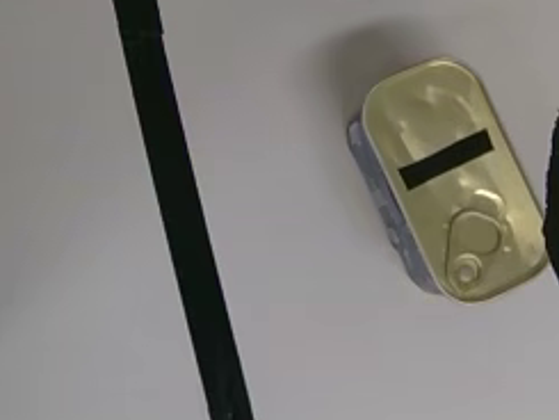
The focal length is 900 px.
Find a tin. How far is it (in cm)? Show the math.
Position in the image: (455, 188)
Endpoints: (395, 76), (499, 294)
Apparent size = √((499 - 395)² + (294 - 76)²) = 242 px
Actual size ≈ 10.0 cm
Distance = focal length · actual size / apparent size = 900 · 10.0 / 242 = 37.2 cm
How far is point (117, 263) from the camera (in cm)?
39.1
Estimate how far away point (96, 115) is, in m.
0.40
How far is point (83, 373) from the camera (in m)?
0.38
